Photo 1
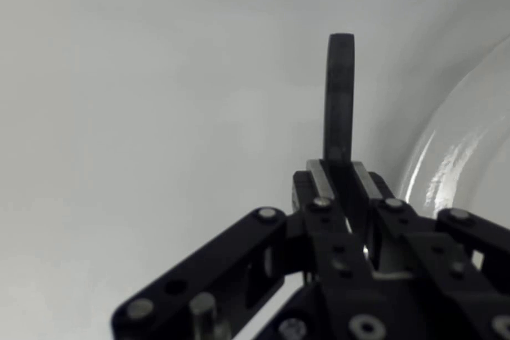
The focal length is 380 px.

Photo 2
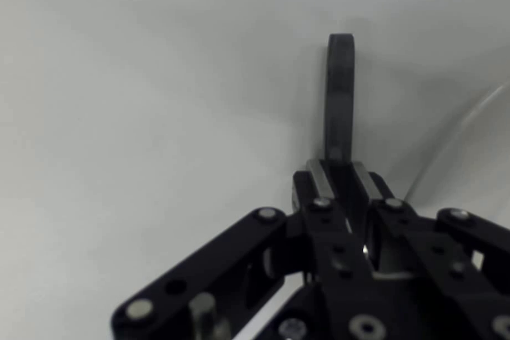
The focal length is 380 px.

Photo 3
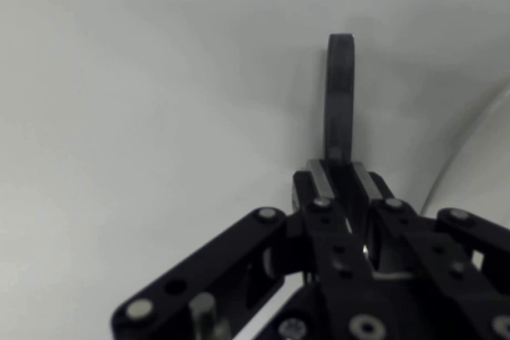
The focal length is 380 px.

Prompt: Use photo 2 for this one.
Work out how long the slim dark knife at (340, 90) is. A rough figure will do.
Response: about 2 inches

